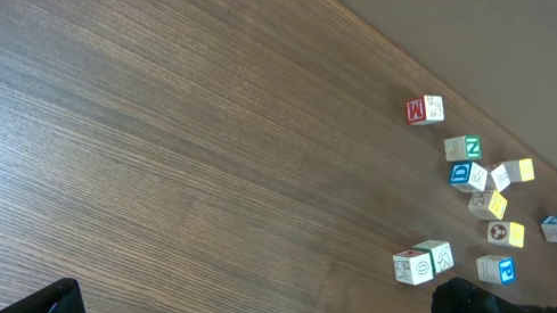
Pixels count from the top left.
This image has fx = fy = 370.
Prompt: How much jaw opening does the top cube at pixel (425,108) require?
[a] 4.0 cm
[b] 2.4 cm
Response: a

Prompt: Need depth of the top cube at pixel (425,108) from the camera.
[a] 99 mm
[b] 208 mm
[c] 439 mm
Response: c

